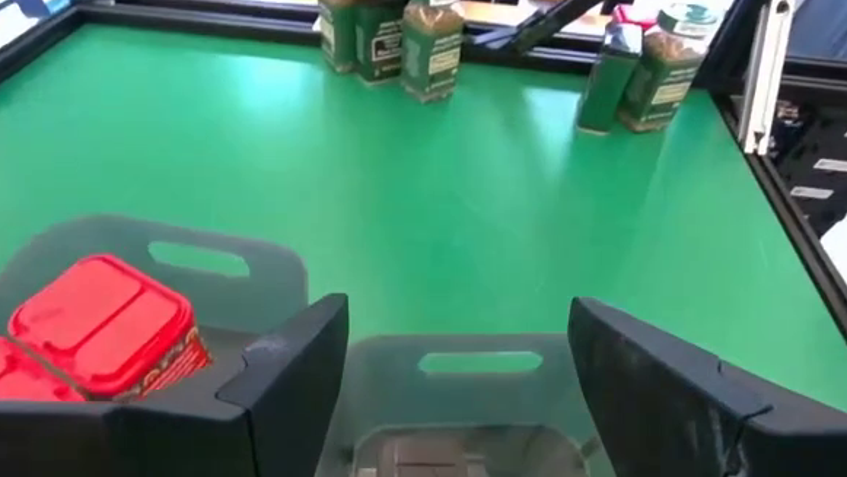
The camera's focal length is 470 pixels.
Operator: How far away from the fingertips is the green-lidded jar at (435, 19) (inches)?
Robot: 14.3 in
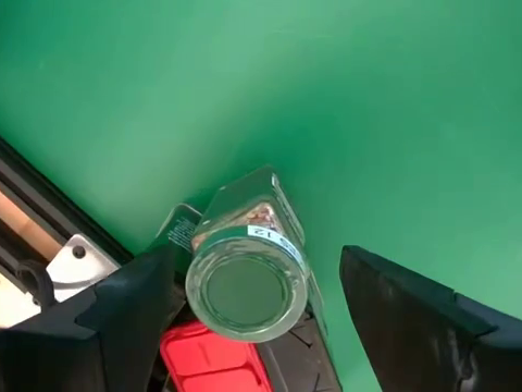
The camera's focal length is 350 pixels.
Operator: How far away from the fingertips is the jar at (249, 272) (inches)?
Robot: 0.5 in
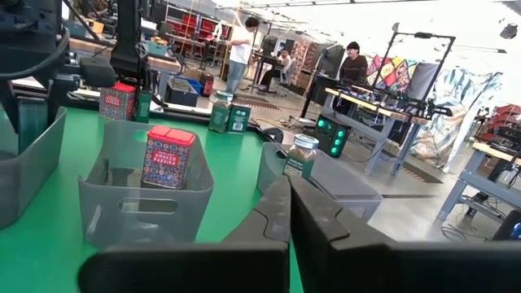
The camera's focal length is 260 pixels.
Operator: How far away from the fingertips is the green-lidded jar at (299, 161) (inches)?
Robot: 15.1 in
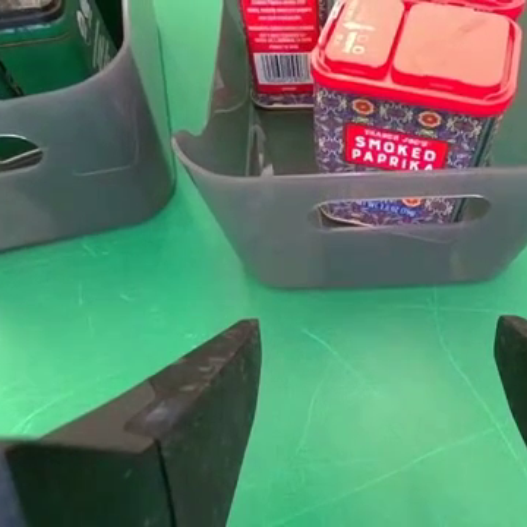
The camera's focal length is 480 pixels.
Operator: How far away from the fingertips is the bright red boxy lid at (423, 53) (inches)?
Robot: 4.0 in
